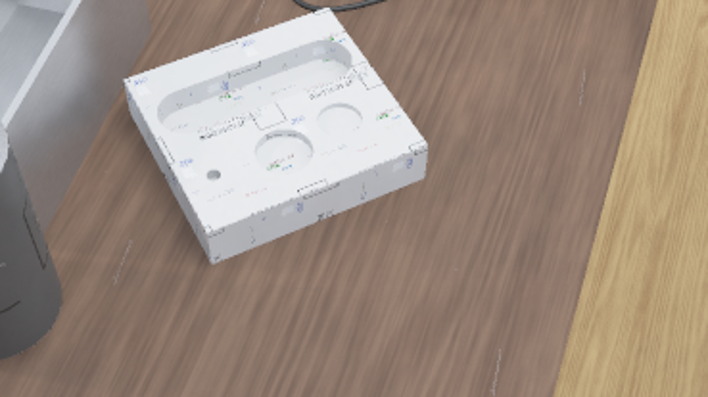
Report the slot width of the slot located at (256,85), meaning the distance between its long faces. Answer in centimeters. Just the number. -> 3
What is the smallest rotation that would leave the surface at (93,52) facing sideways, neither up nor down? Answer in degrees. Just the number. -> 0
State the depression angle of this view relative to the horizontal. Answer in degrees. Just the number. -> 52
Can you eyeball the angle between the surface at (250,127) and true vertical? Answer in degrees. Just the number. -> 90
